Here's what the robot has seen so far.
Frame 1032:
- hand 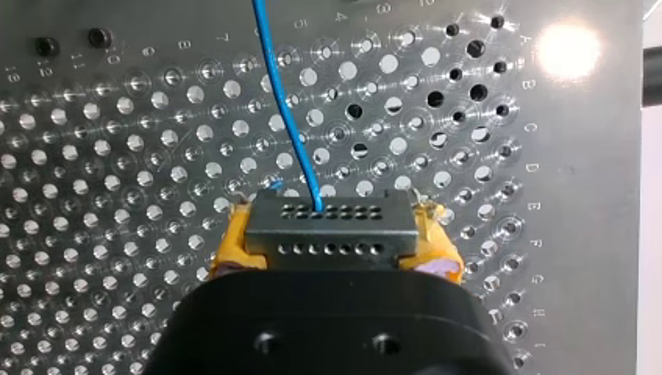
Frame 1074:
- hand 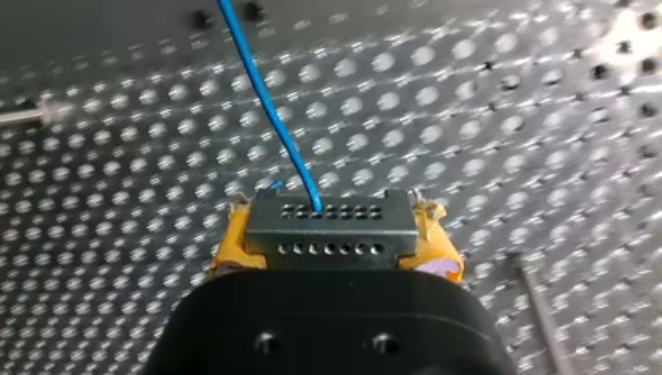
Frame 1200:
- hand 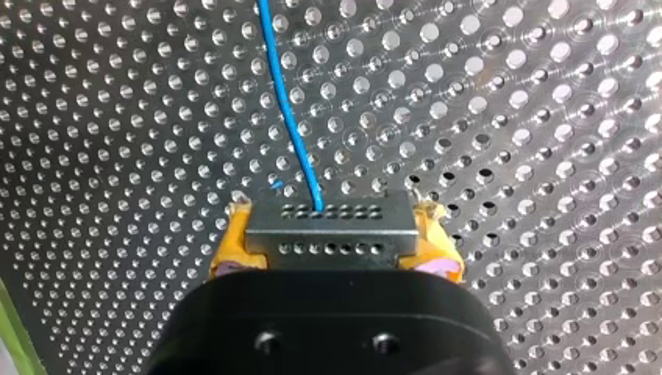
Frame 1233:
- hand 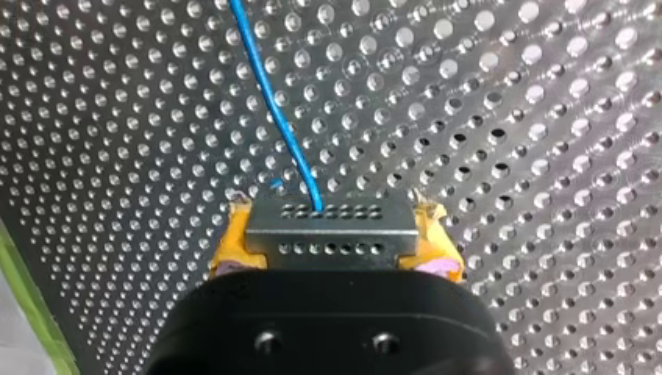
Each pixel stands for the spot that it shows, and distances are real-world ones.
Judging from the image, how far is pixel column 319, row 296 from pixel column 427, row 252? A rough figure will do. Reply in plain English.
Approximately 4 centimeters.

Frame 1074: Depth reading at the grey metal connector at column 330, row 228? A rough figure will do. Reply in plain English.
The camera is 12 centimeters from the grey metal connector at column 330, row 228.

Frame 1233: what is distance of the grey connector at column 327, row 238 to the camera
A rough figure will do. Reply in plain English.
About 12 centimeters.

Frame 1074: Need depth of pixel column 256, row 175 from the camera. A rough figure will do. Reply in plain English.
Roughly 28 centimeters from the viewpoint.

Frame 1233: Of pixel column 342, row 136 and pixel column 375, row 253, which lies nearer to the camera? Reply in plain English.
It looks like pixel column 375, row 253 is nearer.

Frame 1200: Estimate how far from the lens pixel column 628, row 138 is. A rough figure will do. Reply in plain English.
Approximately 23 centimeters.

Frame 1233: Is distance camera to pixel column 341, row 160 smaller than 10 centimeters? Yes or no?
No

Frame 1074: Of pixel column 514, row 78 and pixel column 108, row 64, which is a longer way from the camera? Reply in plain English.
Pixel column 108, row 64 is farther.

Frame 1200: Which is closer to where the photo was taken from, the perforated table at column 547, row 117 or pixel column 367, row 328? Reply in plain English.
That's pixel column 367, row 328.

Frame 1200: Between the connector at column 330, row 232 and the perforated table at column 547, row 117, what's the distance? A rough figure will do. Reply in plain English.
That's roughly 17 centimeters.

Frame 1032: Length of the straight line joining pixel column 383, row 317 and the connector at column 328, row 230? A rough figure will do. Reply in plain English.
About 4 centimeters apart.

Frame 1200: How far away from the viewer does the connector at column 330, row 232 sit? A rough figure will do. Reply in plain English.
The depth is 12 centimeters.

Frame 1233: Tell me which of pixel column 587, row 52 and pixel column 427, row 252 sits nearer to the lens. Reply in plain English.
Pixel column 427, row 252 is closer to the camera.

